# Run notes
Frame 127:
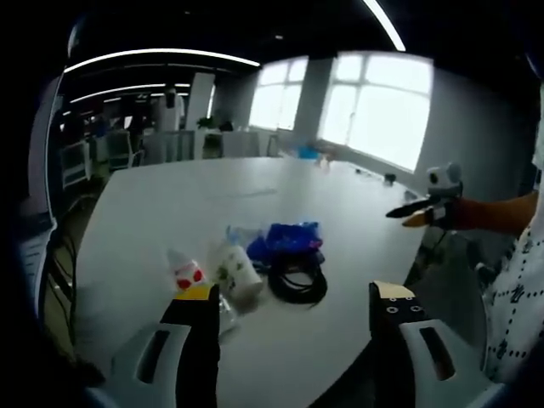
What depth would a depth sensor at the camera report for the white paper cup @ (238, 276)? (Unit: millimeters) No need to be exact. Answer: roughly 250 mm
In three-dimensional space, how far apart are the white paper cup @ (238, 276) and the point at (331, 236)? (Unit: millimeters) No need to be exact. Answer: roughly 322 mm
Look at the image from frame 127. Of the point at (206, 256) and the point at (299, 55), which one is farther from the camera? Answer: the point at (299, 55)
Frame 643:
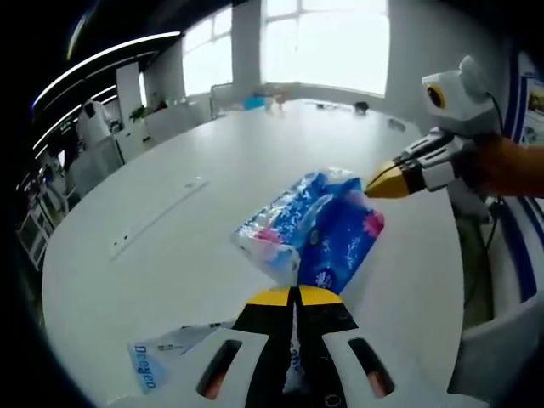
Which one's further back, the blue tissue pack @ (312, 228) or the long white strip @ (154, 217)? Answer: the long white strip
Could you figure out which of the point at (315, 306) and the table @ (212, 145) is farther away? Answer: the table @ (212, 145)
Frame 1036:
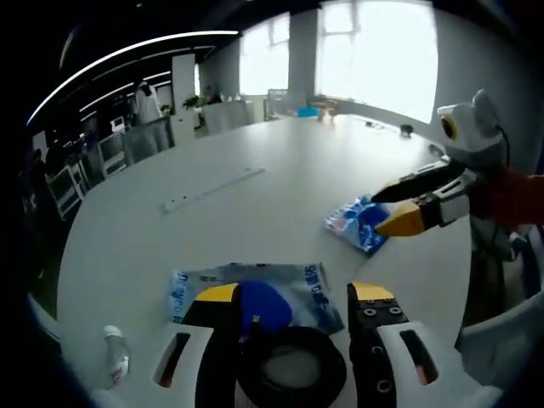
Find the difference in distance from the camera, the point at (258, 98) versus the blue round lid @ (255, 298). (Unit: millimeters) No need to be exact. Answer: roughly 3044 mm
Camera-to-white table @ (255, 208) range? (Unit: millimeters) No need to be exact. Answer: roughly 363 mm
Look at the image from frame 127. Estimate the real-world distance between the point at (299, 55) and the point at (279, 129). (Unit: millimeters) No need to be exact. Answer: roughly 2397 mm
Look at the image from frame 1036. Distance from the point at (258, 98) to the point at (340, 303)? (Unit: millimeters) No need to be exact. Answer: roughly 3969 mm
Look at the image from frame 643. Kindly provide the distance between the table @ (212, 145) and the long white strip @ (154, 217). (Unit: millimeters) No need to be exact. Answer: roughly 386 mm
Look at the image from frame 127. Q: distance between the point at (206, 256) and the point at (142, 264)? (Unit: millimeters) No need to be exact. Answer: roughly 146 mm
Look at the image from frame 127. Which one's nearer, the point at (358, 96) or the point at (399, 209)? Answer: the point at (399, 209)
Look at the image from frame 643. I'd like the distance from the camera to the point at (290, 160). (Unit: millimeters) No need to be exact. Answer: roughly 469 mm
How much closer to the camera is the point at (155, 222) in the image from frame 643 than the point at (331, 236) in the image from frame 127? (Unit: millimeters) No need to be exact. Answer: 210 mm
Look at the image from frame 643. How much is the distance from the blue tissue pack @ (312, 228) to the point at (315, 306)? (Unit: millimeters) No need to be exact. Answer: roughly 75 mm
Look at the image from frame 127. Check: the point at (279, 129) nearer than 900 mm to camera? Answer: no
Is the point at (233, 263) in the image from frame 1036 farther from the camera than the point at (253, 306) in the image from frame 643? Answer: yes
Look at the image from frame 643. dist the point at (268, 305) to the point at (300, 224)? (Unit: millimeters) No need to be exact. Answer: roughly 81 mm
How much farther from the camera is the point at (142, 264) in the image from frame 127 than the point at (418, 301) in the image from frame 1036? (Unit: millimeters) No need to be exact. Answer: 69 mm
